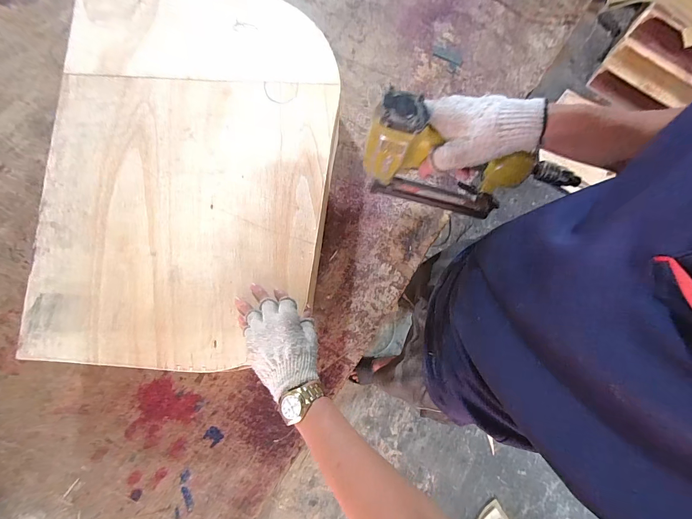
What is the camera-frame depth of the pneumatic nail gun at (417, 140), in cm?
43.0
